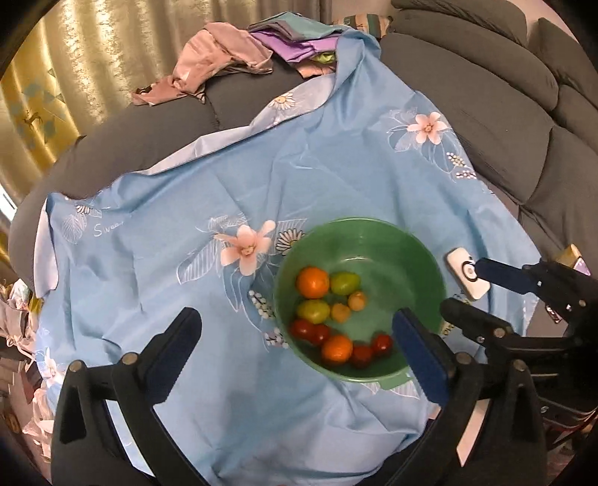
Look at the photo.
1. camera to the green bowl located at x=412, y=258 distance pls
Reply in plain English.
About 28.6 cm.
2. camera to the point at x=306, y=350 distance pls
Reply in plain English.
About 25.6 cm.
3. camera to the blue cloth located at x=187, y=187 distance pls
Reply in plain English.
About 47.1 cm.
